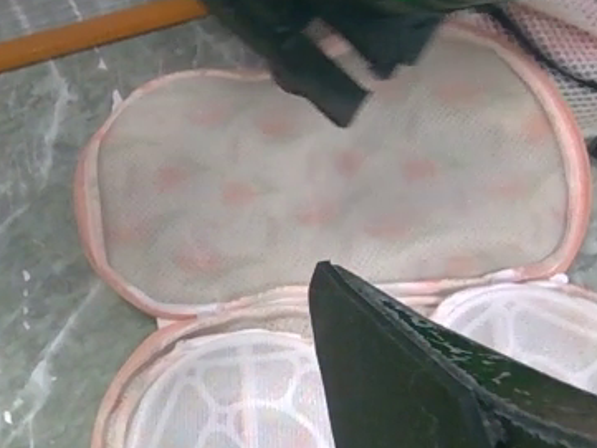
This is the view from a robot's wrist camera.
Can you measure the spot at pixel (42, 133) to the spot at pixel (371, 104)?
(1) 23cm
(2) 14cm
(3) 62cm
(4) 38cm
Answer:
1
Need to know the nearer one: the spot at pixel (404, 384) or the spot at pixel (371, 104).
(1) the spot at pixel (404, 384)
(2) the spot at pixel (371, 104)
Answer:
1
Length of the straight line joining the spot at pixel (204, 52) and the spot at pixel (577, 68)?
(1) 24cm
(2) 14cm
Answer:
1
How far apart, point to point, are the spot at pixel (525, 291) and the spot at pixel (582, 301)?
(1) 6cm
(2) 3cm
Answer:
2
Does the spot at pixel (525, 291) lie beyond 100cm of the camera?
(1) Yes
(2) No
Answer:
2
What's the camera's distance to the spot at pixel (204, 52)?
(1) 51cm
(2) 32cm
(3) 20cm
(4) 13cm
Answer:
1
